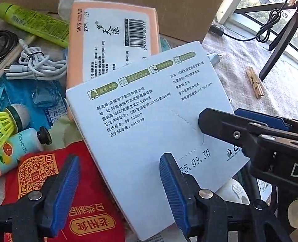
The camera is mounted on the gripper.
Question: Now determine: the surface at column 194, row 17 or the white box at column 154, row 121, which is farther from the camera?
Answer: The surface at column 194, row 17

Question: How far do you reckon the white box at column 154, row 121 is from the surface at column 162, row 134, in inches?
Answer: 0.4 inches

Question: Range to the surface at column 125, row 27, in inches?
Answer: 6.1 inches

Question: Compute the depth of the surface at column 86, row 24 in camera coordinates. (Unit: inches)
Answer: 5.6 inches

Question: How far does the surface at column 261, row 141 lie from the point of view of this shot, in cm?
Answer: 7.4 centimetres

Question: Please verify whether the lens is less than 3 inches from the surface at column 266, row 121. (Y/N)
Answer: N

